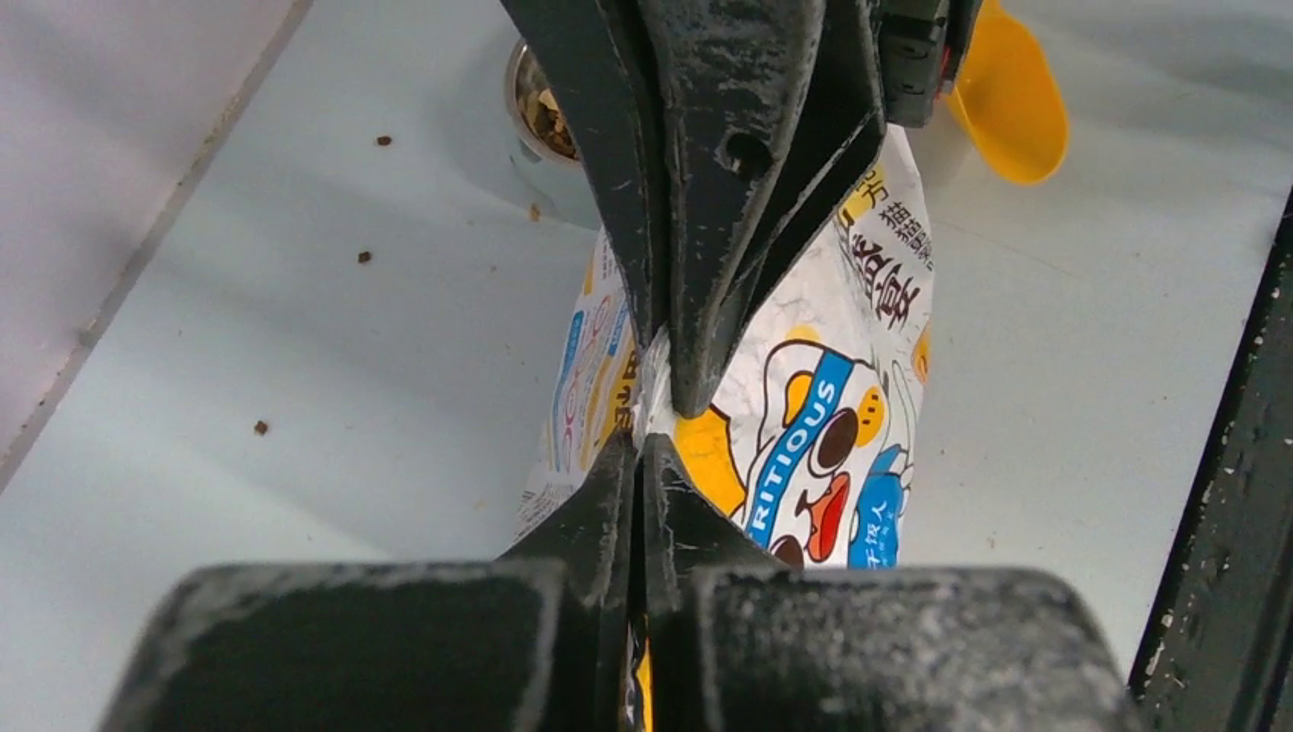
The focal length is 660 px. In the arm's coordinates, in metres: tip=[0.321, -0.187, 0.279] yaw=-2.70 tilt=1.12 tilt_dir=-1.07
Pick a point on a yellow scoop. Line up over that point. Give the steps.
Yellow scoop: pixel (1004, 99)
Spot straight below the gripper: (697, 496)
Gap right in the picture ≈ 0.204 m
Gap up in the picture ≈ 0.249 m
Picture right, in the arm's axes = (cos(yaw), sin(yaw)) = (cos(-2.70), sin(-2.70)) = (-0.904, -0.427)
Picture up, in the arm's axes = (-sin(yaw), cos(yaw)) = (0.427, -0.904)
Move = gap right * picture right + gap up * picture up = 0.204 * (-0.904, -0.427) + 0.249 * (0.427, -0.904) = (-0.078, -0.312) m
Target = tip + move = (0.321, -0.187) + (-0.078, -0.312) = (0.243, -0.499) m
Length of the move = sqrt((-0.078)^2 + (-0.312)^2) = 0.322 m
Already lined up (within 0.02 m)? 0.322 >= 0.02, so no
